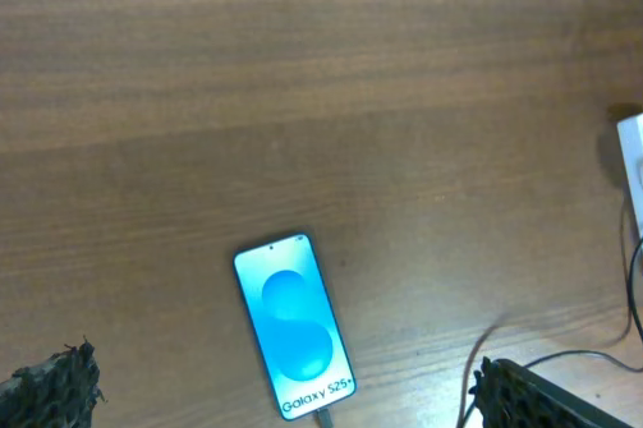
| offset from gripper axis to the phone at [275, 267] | 17 mm left / 123 mm down |
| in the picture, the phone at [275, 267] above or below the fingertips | above |
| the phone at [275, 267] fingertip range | 280 mm |
